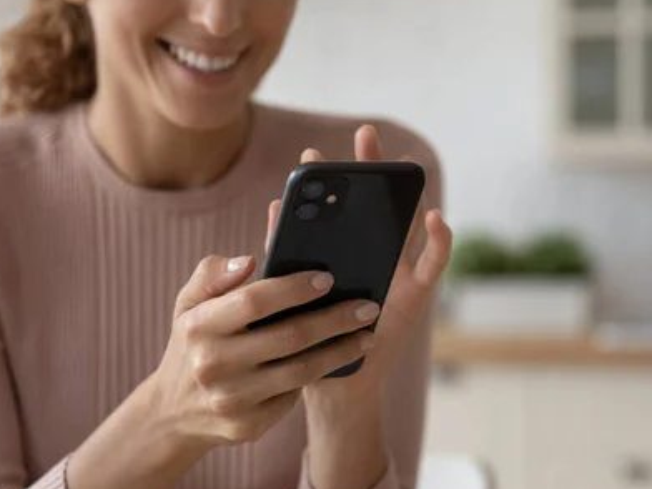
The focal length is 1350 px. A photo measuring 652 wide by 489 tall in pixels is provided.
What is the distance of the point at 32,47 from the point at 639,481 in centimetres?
184

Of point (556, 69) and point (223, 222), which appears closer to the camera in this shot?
point (223, 222)

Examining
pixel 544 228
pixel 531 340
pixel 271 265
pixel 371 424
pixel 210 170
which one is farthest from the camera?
pixel 544 228

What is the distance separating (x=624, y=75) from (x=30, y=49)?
1.97m

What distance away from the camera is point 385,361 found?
3.39ft

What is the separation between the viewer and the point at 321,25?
337 centimetres

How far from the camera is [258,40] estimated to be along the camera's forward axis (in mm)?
1130

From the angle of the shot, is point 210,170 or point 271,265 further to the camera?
point 210,170

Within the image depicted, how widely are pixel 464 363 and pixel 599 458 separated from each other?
336 millimetres

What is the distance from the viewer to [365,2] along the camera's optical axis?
3357mm

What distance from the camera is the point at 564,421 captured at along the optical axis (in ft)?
9.08

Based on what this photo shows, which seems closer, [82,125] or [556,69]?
[82,125]

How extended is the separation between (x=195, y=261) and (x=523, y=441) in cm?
165

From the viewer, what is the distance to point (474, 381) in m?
2.78

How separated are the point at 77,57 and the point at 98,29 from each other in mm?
193

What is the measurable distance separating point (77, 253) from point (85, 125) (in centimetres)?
13

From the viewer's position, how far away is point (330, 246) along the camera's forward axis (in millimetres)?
841

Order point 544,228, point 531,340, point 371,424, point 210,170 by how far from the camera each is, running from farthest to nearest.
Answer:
1. point 544,228
2. point 531,340
3. point 210,170
4. point 371,424

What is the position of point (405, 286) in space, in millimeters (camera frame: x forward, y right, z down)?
(1020, 60, 32)

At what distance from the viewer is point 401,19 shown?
335 cm

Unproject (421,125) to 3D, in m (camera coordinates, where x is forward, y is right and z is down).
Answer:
(3.36, 0.24, -0.30)

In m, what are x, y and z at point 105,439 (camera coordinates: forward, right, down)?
(0.97, -0.16, 0.14)

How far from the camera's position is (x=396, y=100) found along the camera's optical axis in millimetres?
3368
